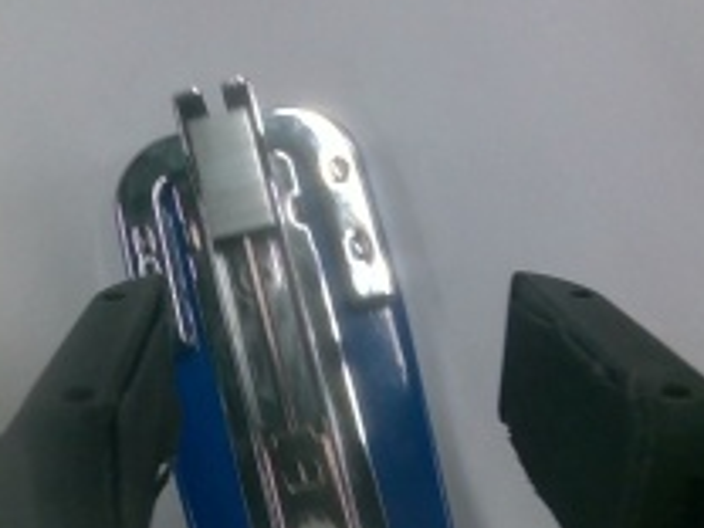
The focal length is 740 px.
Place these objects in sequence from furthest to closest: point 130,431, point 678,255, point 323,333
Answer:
1. point 678,255
2. point 323,333
3. point 130,431

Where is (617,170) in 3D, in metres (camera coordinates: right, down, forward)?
(0.060, -0.021, 0.177)

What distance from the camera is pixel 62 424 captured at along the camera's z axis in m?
0.065

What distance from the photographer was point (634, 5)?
18.8 cm

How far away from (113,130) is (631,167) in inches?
4.83

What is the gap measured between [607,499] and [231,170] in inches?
3.42

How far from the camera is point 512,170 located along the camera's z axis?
176 millimetres

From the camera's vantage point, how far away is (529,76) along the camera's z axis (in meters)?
0.182

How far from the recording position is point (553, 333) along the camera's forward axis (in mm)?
90

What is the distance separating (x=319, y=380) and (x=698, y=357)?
87mm

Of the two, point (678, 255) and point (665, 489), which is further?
point (678, 255)

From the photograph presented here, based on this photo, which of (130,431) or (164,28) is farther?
(164,28)

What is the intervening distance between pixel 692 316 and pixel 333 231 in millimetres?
82

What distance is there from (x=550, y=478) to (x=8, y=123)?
0.151 m

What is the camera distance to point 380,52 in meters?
0.183

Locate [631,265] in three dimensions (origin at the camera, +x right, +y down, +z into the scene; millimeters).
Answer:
(62, 1, 171)

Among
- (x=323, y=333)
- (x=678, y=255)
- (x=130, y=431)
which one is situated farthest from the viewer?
(x=678, y=255)

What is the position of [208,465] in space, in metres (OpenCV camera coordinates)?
(-0.029, 0.041, 0.145)

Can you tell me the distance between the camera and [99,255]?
0.552 feet

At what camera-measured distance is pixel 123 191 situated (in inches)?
6.17

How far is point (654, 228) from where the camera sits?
174 millimetres
